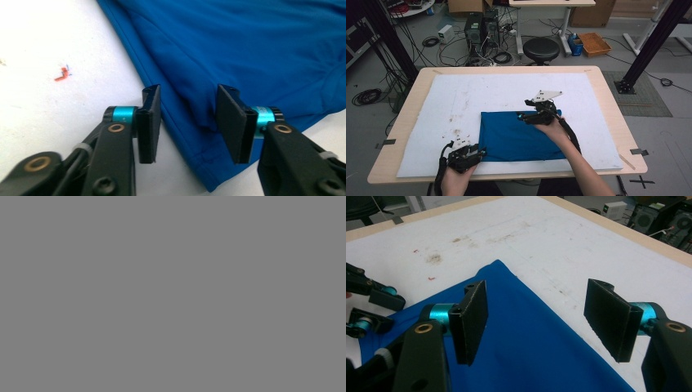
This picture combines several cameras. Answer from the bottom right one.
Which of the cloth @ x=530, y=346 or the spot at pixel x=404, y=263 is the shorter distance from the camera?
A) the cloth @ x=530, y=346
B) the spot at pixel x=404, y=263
A)
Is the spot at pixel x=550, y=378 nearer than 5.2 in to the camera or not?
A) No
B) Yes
A)
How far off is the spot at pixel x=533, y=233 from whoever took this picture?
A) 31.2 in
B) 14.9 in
B)
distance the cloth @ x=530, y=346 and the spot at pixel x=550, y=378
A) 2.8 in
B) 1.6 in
B)
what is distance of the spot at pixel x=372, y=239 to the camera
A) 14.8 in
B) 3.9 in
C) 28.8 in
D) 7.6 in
A)
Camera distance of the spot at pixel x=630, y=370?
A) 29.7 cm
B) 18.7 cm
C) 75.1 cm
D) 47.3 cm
B)
